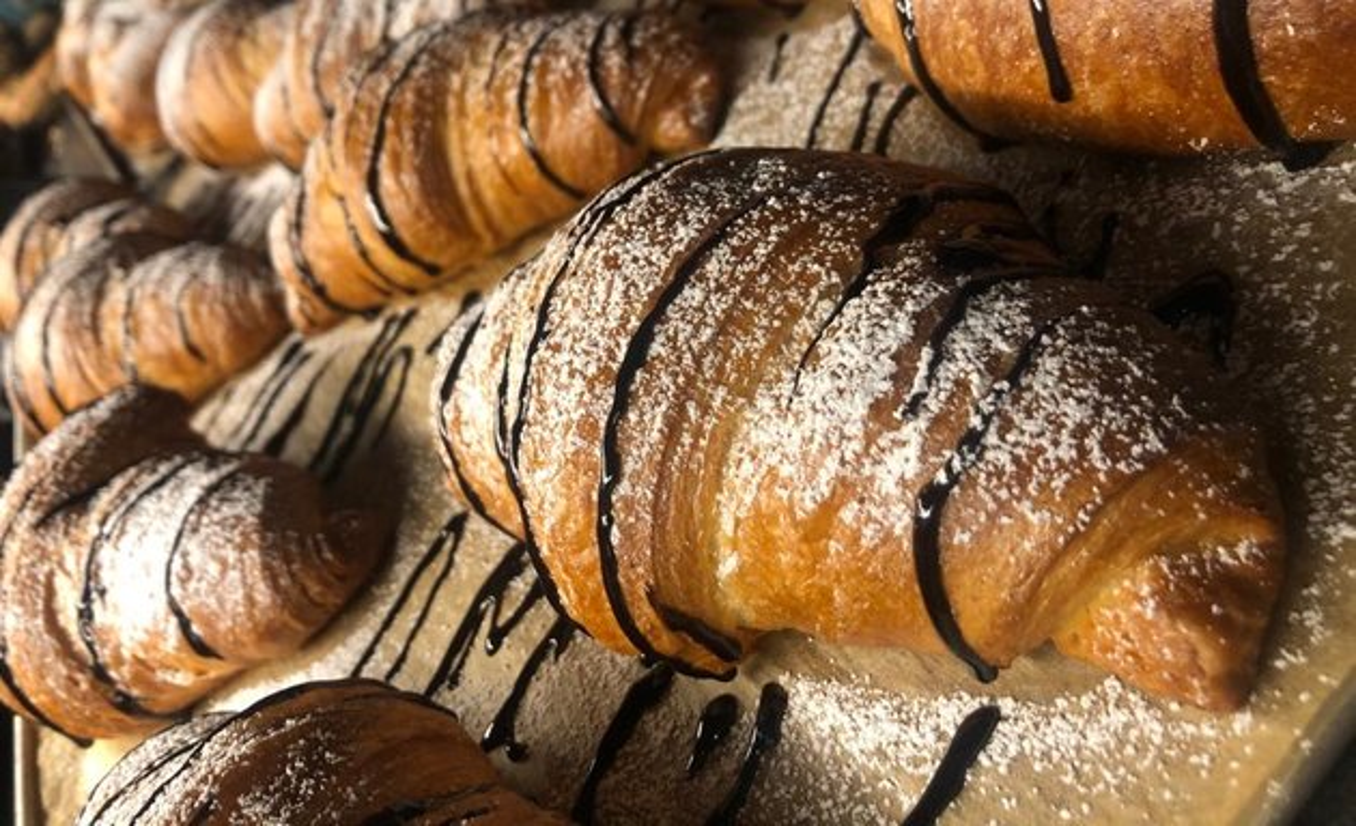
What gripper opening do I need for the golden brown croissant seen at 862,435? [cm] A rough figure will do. 8 centimetres
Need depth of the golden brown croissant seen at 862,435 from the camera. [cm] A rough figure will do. 28 centimetres
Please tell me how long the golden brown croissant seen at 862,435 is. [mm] 140 millimetres
